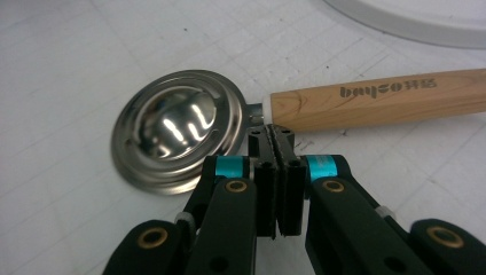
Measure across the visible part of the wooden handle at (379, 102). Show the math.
Physical size ≈ 2.0 cm
Endpoints: (377, 79), (382, 122)
Apparent size = √((382 - 377)² + (122 - 79)²) = 43 px
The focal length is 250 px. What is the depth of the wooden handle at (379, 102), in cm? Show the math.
Distance from the camera = focal length · physical size / apparent size = 250 · 2.0 / 43 = 11.6 cm
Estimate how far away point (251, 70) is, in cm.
14.7
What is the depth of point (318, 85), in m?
0.14
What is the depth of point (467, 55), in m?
0.14
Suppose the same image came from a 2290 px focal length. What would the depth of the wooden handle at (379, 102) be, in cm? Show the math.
Distance from the camera = focal length · physical size / apparent size = 2290 · 2.0 / 43 = 106.5 cm
